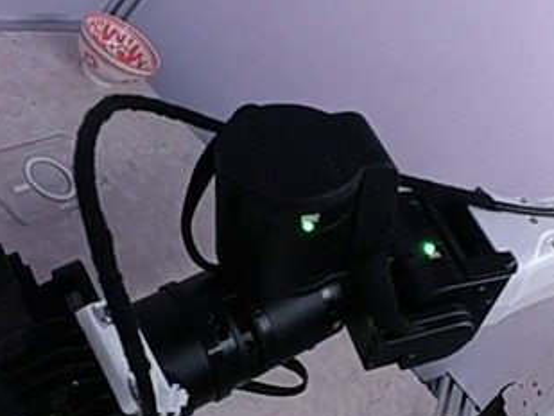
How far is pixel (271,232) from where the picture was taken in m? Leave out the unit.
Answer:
0.234
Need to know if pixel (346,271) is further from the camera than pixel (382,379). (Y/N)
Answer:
N.
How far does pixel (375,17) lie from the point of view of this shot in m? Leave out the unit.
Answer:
0.813
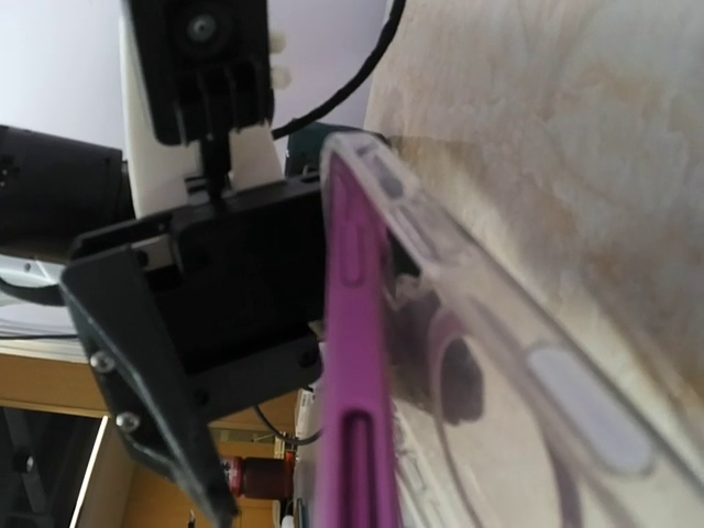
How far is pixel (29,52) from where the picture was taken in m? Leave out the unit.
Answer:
0.584
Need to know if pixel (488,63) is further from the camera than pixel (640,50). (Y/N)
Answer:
Y.
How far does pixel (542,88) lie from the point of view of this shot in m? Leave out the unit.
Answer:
0.212
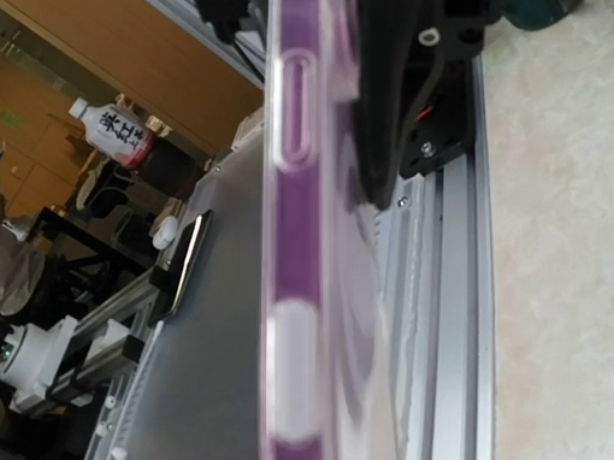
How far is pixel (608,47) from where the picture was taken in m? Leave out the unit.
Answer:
0.392
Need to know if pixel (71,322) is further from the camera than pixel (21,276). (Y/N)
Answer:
N.
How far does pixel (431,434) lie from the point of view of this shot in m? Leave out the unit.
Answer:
0.333
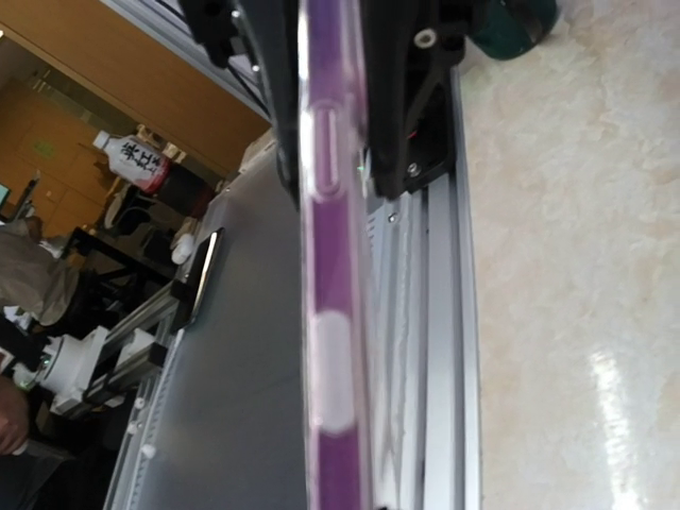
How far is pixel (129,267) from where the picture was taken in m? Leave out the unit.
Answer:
3.428
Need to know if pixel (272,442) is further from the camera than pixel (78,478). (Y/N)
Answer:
N.
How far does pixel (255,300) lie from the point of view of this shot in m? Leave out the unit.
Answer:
0.616
